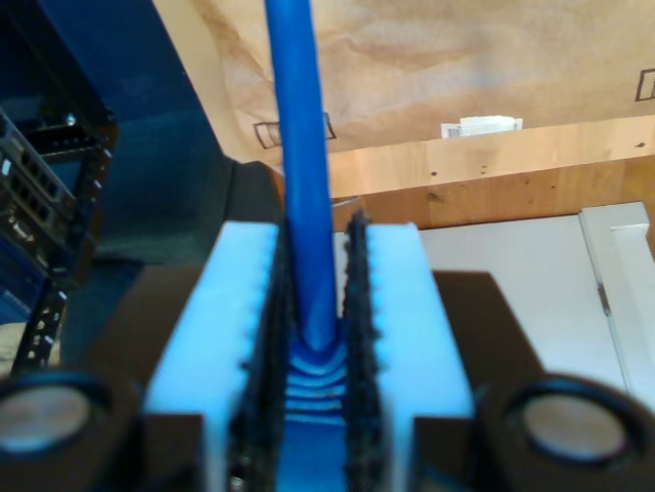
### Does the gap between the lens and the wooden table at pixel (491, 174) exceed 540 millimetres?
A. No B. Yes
B

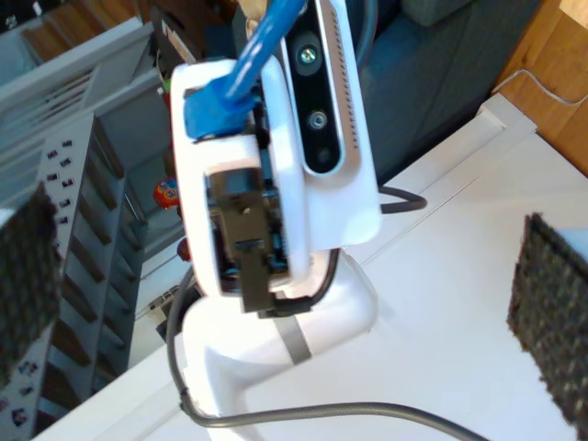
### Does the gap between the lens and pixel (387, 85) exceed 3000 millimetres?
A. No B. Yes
A

